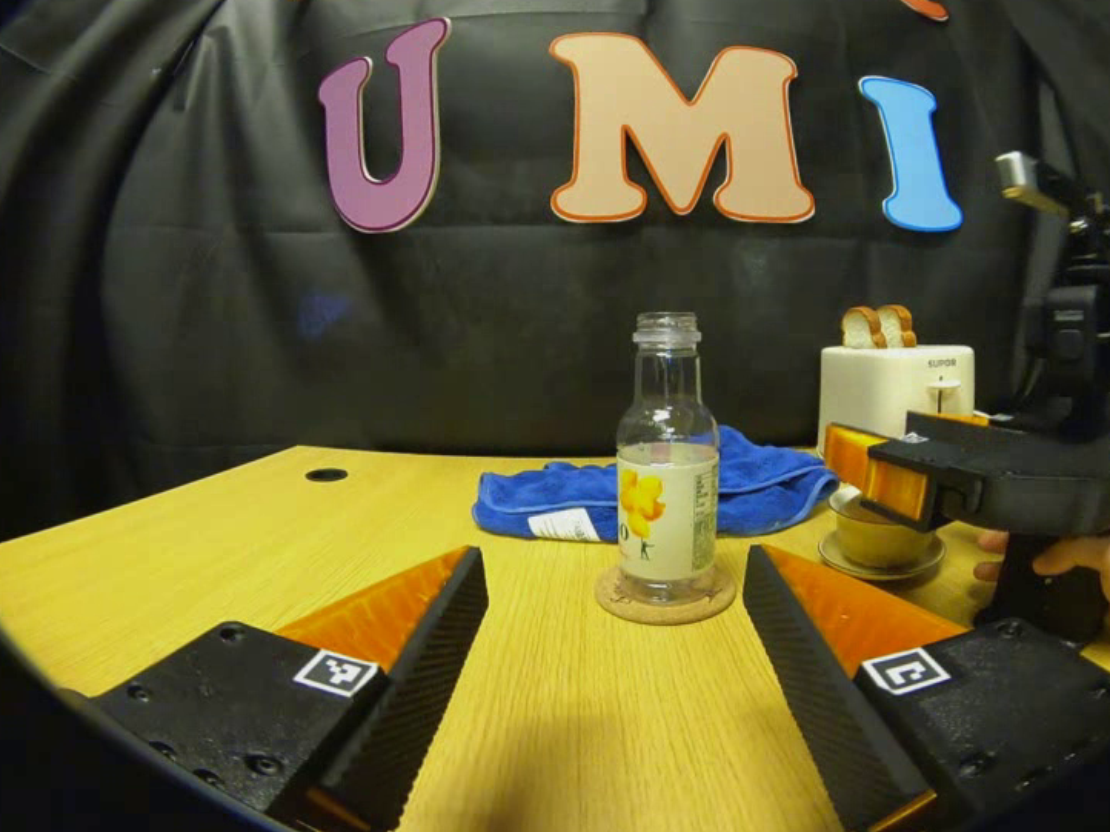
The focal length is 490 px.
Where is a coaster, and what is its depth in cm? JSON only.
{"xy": [640, 612], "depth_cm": 25.8}
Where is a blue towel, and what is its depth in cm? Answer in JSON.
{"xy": [551, 500], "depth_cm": 42.3}
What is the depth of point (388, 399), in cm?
63.7
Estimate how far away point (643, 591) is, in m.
0.266
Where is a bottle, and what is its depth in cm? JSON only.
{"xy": [667, 431], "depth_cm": 25.8}
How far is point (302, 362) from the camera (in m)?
0.623
